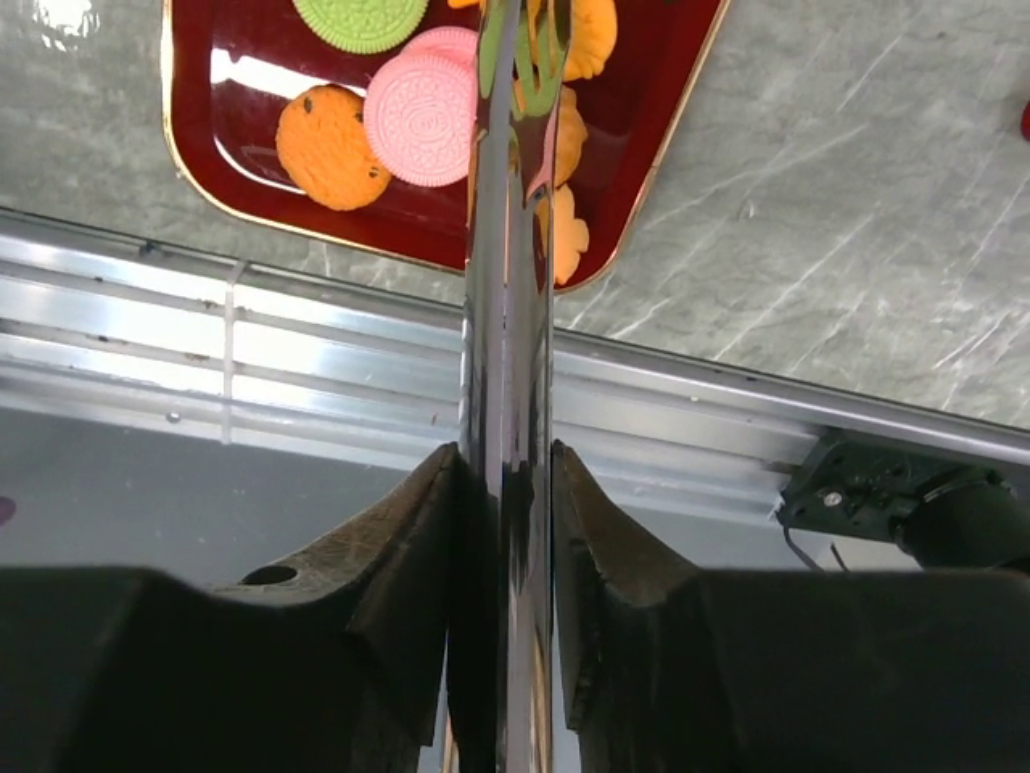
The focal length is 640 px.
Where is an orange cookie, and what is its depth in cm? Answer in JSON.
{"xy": [327, 157], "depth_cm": 23.0}
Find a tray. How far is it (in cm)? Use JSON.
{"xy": [237, 57], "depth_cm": 21.4}
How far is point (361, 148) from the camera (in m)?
0.228
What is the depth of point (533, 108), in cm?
15.1
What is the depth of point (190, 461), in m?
0.316
